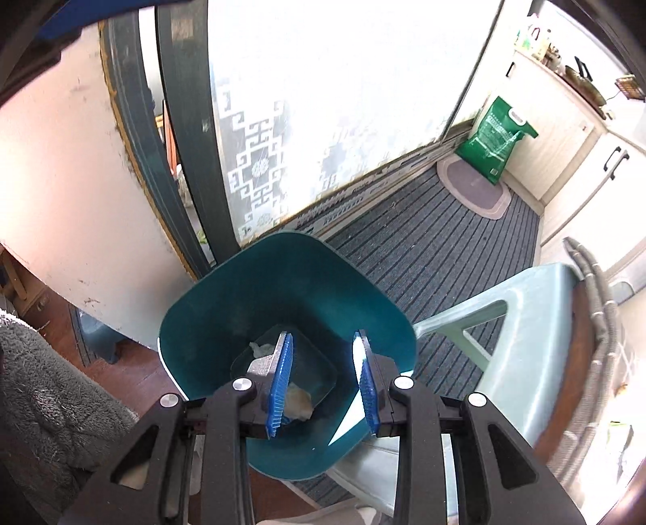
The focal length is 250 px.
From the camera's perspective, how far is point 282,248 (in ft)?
0.978

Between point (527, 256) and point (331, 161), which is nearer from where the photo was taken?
point (331, 161)

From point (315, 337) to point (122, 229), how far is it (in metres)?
0.386

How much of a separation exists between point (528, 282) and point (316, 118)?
1.134 ft

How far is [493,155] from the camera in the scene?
0.877 meters

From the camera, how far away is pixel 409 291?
60.4cm

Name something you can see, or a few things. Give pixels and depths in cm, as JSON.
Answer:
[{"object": "crumpled wad", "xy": [298, 406], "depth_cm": 40.6}, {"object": "teal bin", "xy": [242, 306], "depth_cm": 34.1}]

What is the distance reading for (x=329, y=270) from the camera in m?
0.303

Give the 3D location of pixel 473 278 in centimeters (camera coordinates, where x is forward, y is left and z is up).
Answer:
(65.9, -46.2, -1.8)

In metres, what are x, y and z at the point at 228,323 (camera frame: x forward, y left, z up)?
(0.342, 0.139, -0.076)

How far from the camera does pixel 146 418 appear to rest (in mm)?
53

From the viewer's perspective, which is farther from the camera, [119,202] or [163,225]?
[163,225]

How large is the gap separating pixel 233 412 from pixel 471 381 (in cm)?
64.4

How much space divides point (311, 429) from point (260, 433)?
13.02 inches

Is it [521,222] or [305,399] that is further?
[521,222]

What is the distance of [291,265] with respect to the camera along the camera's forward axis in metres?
0.327

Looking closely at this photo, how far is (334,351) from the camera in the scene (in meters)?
0.453

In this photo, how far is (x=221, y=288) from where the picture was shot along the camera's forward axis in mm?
271
